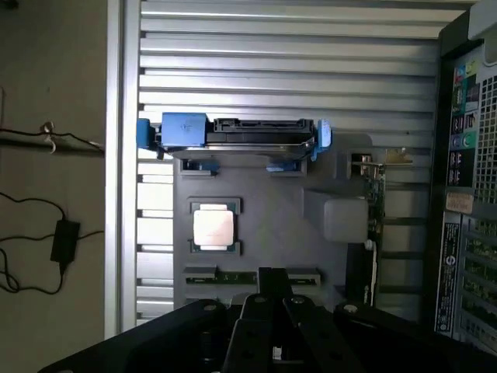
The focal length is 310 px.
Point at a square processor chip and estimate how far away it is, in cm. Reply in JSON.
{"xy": [213, 228], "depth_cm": 32.3}
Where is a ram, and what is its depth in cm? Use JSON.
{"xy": [220, 276], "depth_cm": 33.4}
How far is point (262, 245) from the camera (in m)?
0.336
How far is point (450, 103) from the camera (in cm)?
31.4
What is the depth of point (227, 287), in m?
0.339
